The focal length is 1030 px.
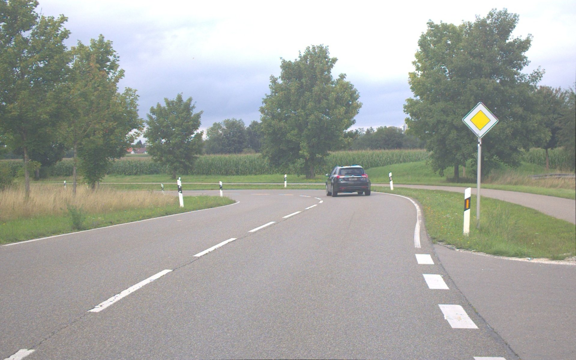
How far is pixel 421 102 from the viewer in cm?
6919

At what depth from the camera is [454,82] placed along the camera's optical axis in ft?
216

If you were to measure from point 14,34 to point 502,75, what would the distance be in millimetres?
39954

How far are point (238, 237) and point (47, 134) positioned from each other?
1590 centimetres

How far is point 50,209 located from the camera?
1146 inches

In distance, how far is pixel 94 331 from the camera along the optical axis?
8.99 metres

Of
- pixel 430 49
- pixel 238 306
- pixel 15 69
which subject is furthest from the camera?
pixel 430 49

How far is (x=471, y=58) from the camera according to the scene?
66.9 m

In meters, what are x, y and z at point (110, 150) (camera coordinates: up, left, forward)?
(1.20, 8.18, 47.86)

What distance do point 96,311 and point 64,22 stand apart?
25413mm

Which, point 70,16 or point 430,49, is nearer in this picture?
point 70,16

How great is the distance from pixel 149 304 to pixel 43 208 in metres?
18.6

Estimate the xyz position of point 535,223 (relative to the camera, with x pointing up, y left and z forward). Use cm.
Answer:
(-129, -691, 2844)

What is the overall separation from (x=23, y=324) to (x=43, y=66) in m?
24.6

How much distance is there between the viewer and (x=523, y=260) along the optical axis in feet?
54.8

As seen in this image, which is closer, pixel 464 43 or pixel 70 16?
pixel 70 16

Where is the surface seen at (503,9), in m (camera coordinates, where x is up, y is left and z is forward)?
(10.71, -14.02, 66.21)

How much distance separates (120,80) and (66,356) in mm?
40870

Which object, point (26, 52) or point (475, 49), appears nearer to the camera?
point (26, 52)

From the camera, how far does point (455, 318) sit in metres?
10.2

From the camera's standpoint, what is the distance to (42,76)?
108ft

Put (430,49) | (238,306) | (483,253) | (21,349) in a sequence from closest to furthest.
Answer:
(21,349), (238,306), (483,253), (430,49)

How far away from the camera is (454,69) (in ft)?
228
